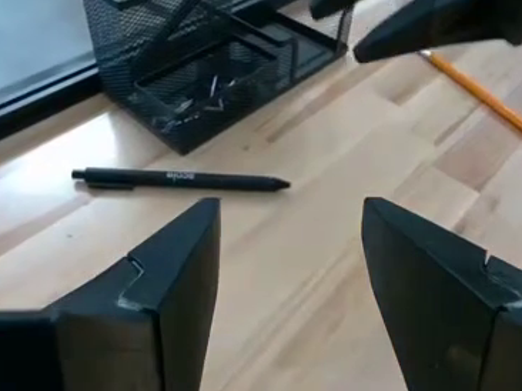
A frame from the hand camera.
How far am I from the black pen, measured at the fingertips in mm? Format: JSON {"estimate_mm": 206}
